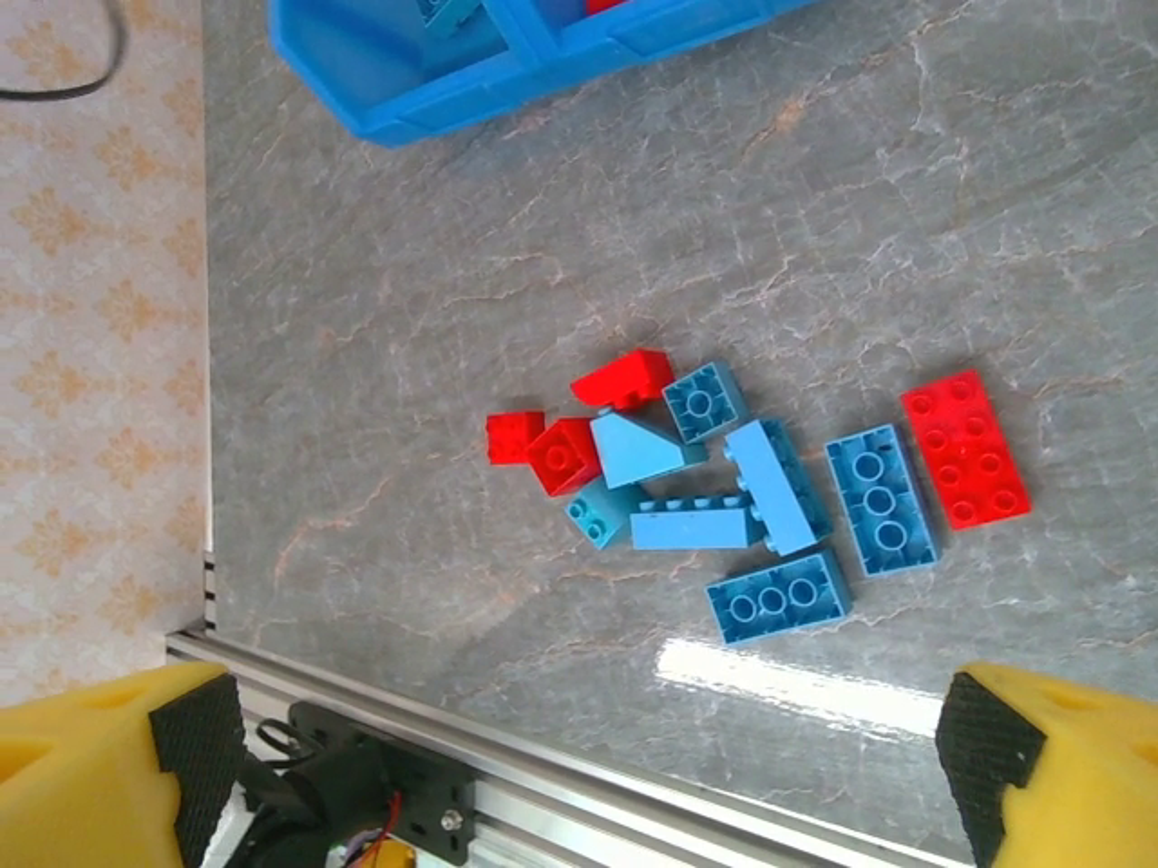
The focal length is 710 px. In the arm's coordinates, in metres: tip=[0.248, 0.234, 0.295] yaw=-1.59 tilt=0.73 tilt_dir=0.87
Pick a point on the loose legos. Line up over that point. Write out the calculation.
Loose legos: at (760, 489)
Going straight down, the gripper lands at: (928, 500)
Error right in the image: about -0.071 m
Error up in the image: about 0.002 m
Image right, in the arm's axes = (cos(yaw), sin(yaw)) = (cos(-1.59), sin(-1.59)) = (-0.019, -1.000)
Image up, in the arm's axes = (-sin(yaw), cos(yaw)) = (1.000, -0.019)
Move = error right * image right + error up * image up = -0.071 * (-0.019, -1.000) + 0.002 * (1.000, -0.019) = (0.003, 0.071) m
New position = tip + move = (0.248, 0.234) + (0.003, 0.071) = (0.251, 0.305) m
Length of the move = sqrt(0.003^2 + 0.071^2) = 0.071 m
Already lined up (within 0.02 m)? 0.071 >= 0.02, so no
